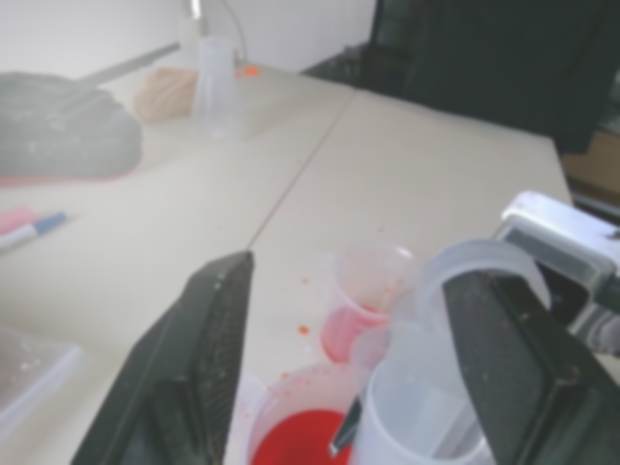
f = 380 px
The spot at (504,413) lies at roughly 0.070 meters from the camera.
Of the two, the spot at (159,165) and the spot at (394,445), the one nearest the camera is the spot at (394,445).
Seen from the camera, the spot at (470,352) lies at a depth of 0.084 meters.
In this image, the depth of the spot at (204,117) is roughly 0.537 meters.
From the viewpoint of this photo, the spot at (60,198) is 0.421 meters away.
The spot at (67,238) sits 0.378 meters from the camera.
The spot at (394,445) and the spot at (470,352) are 0.057 meters apart.
